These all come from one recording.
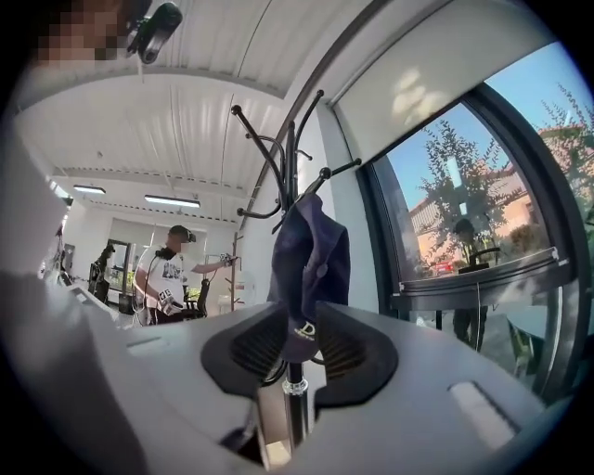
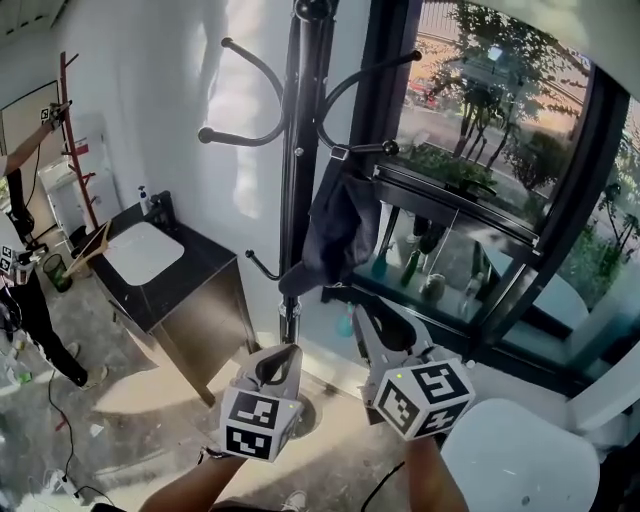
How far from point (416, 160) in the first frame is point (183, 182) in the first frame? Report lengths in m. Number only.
3.241
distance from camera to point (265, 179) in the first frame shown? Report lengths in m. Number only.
1.972
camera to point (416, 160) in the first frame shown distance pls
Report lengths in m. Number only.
0.494
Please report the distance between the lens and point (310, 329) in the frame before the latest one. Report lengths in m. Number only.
0.156
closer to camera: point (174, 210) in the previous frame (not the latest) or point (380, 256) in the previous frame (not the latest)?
point (380, 256) in the previous frame (not the latest)
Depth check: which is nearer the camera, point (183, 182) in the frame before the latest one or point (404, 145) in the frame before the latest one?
point (404, 145) in the frame before the latest one
